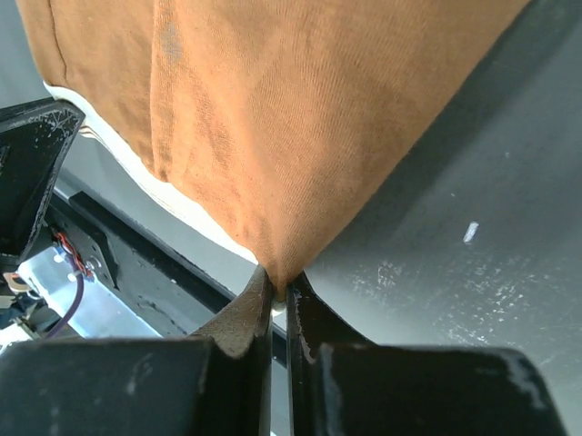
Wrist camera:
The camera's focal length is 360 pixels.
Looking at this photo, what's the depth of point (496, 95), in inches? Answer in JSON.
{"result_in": 3.0}
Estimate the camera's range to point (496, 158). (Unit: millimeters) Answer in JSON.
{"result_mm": 84}
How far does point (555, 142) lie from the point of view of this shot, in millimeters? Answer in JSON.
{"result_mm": 75}
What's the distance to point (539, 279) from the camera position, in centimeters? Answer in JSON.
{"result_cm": 9.4}
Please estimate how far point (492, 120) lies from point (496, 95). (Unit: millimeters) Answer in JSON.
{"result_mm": 6}
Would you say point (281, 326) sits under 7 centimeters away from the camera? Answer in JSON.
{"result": false}
